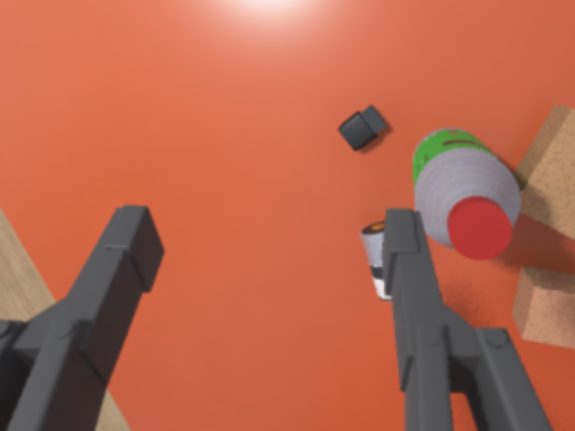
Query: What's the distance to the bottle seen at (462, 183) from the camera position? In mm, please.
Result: 250 millimeters
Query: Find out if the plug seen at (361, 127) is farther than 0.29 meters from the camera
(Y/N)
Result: Y
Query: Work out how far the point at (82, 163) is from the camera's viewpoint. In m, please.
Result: 0.471 meters
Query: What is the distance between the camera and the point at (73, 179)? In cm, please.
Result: 47.9 centimeters
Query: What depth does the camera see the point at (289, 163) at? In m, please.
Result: 0.420 meters
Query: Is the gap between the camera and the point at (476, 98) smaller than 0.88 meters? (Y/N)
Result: Y
